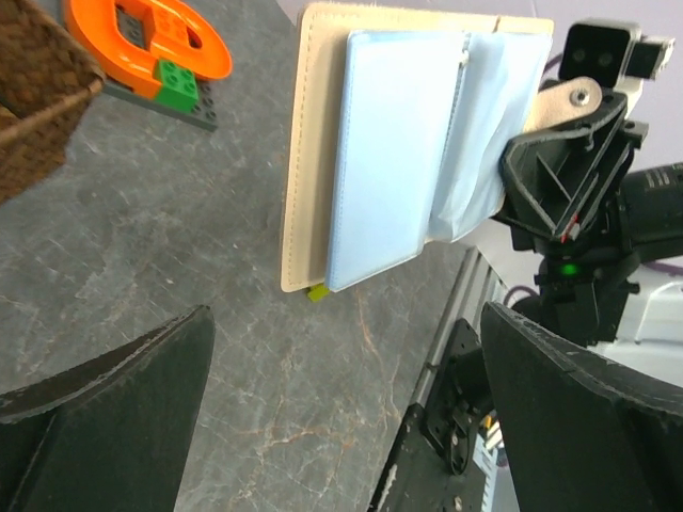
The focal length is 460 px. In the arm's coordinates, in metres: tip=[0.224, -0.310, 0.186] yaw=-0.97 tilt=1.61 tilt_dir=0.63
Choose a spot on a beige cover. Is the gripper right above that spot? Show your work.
Beige cover: pixel (323, 32)
Spot straight below the gripper: (125, 457)
Gap right in the picture ≈ -0.051 m (as if seen from straight overhead; perspective puts the point's pixel right of the landing spot)
Gap up in the picture ≈ 0.053 m
Picture right, in the arm's axes = (cos(yaw), sin(yaw)) = (cos(-0.97), sin(-0.97)) = (0.565, -0.825)
Picture up, in the arm's axes = (-sin(yaw), cos(yaw)) = (0.825, 0.565)
Move = gap right × picture right + gap up × picture up = -0.051 × (0.565, -0.825) + 0.053 × (0.825, 0.565) = (0.015, 0.072) m
Goal = tip + move = (0.224, -0.310) + (0.015, 0.072) = (0.239, -0.238) m
Distance to move = √(0.015² + 0.072²) = 0.074 m
Lined up (within 0.02 m)? 0.074 ≥ 0.02, so no
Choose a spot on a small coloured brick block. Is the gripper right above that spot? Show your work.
Small coloured brick block: pixel (179, 96)
Spot straight below the gripper: (125, 457)
Gap right in the picture ≈ -0.057 m (as if seen from straight overhead; perspective puts the point's pixel right of the landing spot)
Gap up in the picture ≈ 0.267 m
Picture right, in the arm's axes = (cos(yaw), sin(yaw)) = (cos(-0.97), sin(-0.97)) = (0.565, -0.825)
Picture up, in the arm's axes = (-sin(yaw), cos(yaw)) = (0.825, 0.565)
Move = gap right × picture right + gap up × picture up = -0.057 × (0.565, -0.825) + 0.267 × (0.825, 0.565) = (0.188, 0.198) m
Goal = tip + move = (0.224, -0.310) + (0.188, 0.198) = (0.412, -0.112) m
Distance to move = √(0.188² + 0.198²) = 0.273 m
Lined up (within 0.02 m)? 0.273 ≥ 0.02, so no
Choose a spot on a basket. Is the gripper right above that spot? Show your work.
Basket: pixel (0, 40)
Spot straight below the gripper: (125, 457)
Gap right in the picture ≈ -0.155 m
Gap up in the picture ≈ 0.183 m
Picture right, in the arm's axes = (cos(yaw), sin(yaw)) = (cos(-0.97), sin(-0.97)) = (0.565, -0.825)
Picture up, in the arm's axes = (-sin(yaw), cos(yaw)) = (0.825, 0.565)
Move = gap right × picture right + gap up × picture up = -0.155 × (0.565, -0.825) + 0.183 × (0.825, 0.565) = (0.063, 0.231) m
Goal = tip + move = (0.224, -0.310) + (0.063, 0.231) = (0.287, -0.079) m
Distance to move = √(0.063² + 0.231²) = 0.239 m
Lined up (within 0.02 m)? 0.239 ≥ 0.02, so no
